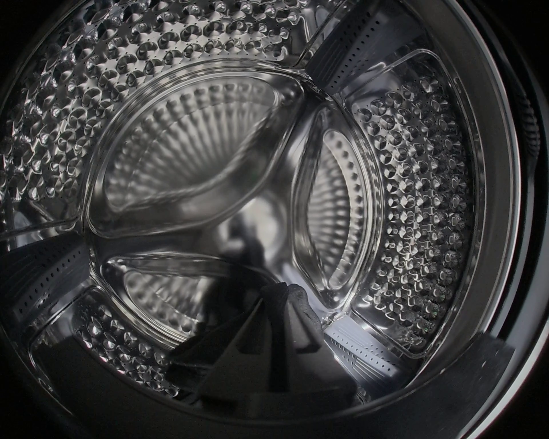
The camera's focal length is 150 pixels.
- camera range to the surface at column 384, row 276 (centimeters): 22.4
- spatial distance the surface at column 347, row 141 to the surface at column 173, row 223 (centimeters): 30.8
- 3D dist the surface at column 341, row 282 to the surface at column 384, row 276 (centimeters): 8.3
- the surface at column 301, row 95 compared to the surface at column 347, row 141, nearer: surface at column 301, row 95
